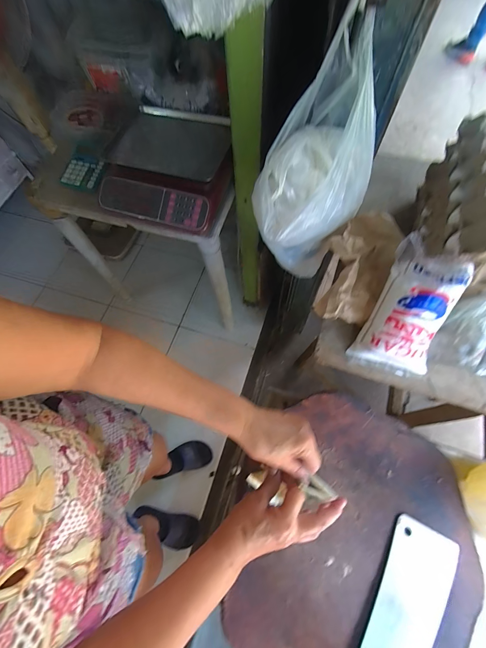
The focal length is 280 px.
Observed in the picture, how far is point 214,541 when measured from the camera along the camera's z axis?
0.340 meters

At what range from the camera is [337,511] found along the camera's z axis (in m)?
0.380

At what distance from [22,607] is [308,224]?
51.7 cm

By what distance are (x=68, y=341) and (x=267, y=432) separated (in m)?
0.252

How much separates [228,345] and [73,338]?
109.5 centimetres

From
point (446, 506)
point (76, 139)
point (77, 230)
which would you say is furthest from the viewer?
point (77, 230)

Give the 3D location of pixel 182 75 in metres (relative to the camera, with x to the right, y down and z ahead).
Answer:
(-0.181, -0.737, 0.843)

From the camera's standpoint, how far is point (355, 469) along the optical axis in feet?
1.578

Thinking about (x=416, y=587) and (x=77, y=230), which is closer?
(x=416, y=587)

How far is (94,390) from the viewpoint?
34.5 cm

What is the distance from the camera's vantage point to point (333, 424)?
50.4cm

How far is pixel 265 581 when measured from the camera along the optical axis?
433mm

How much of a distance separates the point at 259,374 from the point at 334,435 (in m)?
0.908

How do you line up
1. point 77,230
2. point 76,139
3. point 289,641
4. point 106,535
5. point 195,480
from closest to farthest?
point 106,535
point 289,641
point 76,139
point 77,230
point 195,480

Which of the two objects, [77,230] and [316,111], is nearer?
[316,111]

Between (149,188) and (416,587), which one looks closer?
(416,587)

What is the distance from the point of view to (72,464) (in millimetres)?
276

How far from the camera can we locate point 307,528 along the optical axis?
1.195 feet

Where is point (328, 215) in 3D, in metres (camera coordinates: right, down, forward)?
(0.143, -0.182, 0.476)

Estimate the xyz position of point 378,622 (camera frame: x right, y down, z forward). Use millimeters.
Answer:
(197, 434, 414)

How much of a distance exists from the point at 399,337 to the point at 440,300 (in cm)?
7.6

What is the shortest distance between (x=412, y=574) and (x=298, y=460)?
0.899 ft

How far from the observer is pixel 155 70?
0.831 meters
